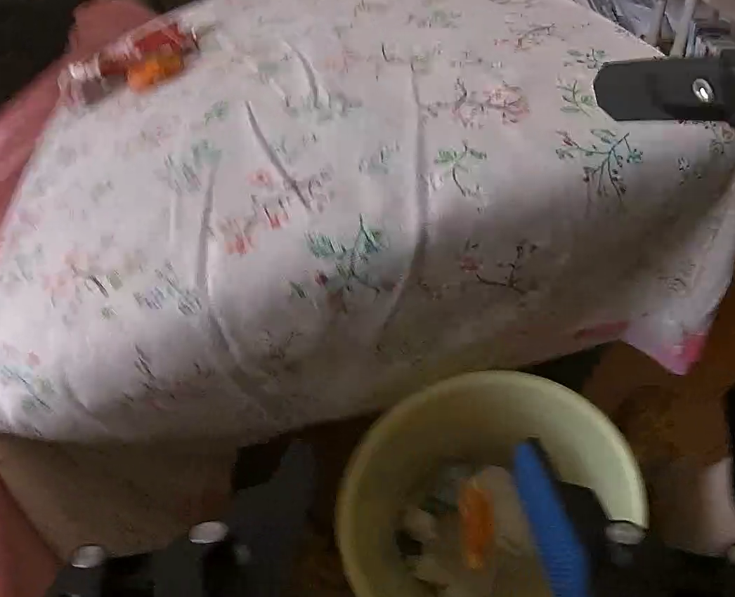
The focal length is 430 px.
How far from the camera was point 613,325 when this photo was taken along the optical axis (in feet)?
1.16

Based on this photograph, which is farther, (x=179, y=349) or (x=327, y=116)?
(x=327, y=116)

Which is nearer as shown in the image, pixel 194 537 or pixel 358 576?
pixel 194 537

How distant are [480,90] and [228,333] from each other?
7.19 inches

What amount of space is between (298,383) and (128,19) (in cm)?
75.0

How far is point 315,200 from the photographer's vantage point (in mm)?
188

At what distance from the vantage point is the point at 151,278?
0.596 ft

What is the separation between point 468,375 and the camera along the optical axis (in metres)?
0.32

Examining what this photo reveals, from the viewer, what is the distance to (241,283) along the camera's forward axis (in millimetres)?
173

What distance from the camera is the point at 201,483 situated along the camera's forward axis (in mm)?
331

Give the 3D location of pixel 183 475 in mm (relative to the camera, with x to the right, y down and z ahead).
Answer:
(-157, 142, 316)

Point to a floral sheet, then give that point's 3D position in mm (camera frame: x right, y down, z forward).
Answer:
(344, 199), at (-10, -43, 185)

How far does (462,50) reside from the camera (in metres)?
0.25

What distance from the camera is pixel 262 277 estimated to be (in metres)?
0.17

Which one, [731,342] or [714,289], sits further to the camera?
[731,342]

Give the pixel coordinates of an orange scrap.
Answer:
[476,525]

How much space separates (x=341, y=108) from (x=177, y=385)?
0.554ft

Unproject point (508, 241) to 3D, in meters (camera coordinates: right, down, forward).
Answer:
(0.061, -0.026, 0.182)

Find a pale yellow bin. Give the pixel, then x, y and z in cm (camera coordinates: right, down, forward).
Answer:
(386, 430), at (1.3, 9.6, 30.5)

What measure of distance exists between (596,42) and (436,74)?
0.13 m
